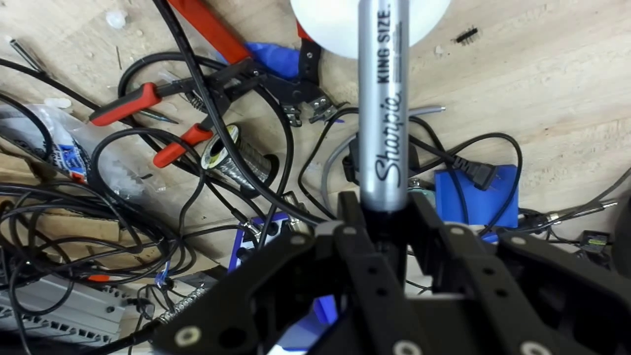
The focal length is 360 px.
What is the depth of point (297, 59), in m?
0.28
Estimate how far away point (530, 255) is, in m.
0.11
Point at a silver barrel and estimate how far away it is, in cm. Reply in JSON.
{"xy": [384, 16], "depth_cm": 13.4}
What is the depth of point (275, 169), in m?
0.36
